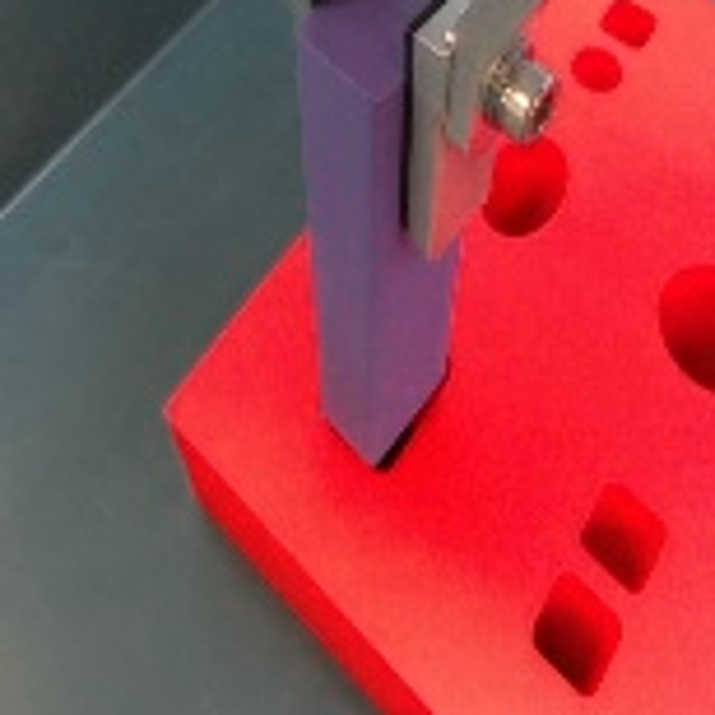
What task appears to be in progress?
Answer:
Peg insertion or removal
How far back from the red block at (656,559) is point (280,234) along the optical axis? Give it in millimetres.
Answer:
104 millimetres
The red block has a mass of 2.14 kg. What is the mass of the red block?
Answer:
2.14 kg
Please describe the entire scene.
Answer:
A red block with round and angular holes rests on a dark grey surface. A metal gripper part with a visible screw is against a purple bar, which stands upright at an opening near one corner of the block.
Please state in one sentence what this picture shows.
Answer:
The picture shows a purple bar held by a metal gripper, with its lower end at an opening in a red block that has several other holes.
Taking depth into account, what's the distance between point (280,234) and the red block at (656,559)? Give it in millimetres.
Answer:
170 millimetres
